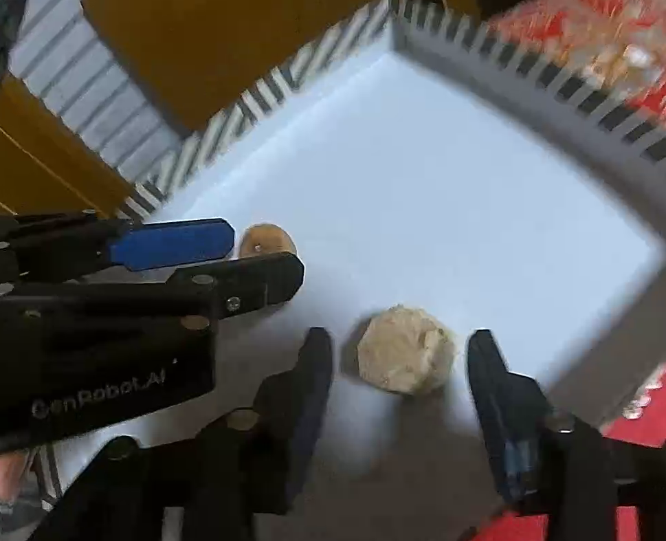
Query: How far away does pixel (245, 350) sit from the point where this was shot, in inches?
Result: 7
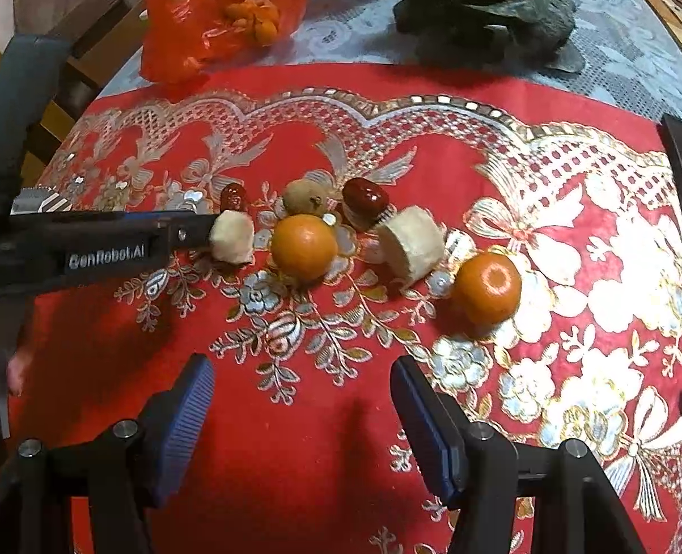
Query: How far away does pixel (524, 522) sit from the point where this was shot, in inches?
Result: 5
